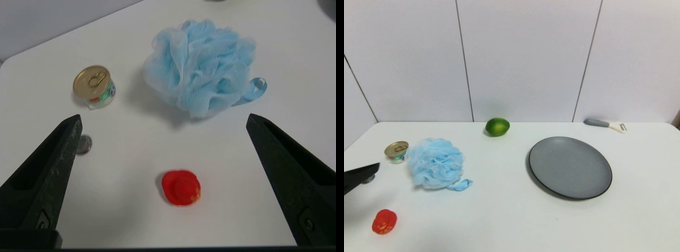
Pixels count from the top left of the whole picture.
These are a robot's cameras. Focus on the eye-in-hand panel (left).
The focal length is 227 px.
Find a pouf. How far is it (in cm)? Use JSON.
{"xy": [199, 66], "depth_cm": 25.7}
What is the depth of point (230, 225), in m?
0.27
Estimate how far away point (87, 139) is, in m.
0.36
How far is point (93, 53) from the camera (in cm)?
45.0
